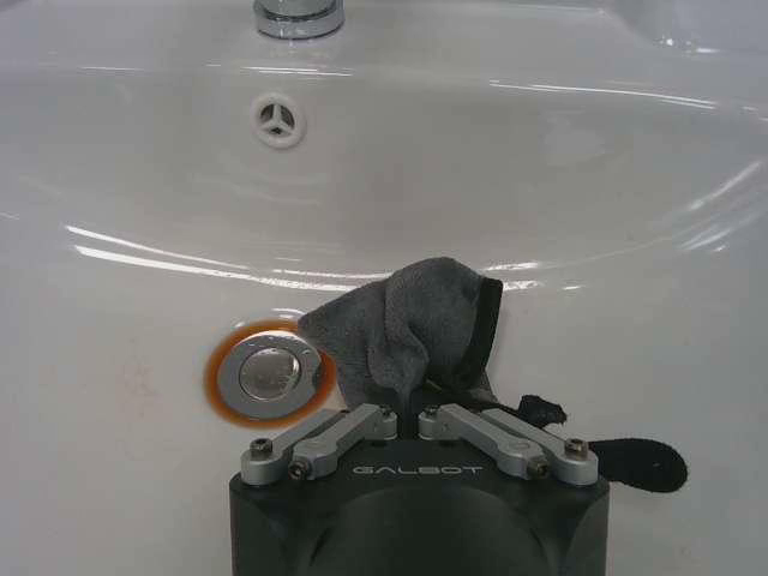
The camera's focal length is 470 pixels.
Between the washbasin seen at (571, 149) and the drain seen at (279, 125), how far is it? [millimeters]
154 millimeters

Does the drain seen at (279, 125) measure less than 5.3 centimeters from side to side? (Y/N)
Y

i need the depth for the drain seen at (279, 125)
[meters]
0.249 meters

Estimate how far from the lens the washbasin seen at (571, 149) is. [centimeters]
23.9 centimeters

